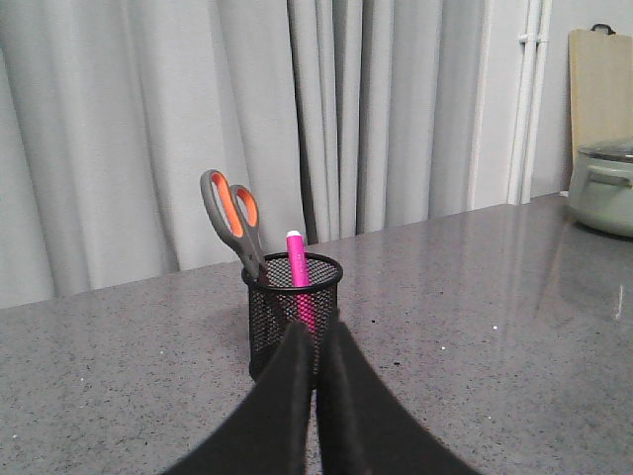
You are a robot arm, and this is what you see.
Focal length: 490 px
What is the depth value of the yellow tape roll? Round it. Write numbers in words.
yellow tape roll not found
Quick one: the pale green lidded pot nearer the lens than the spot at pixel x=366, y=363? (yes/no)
no
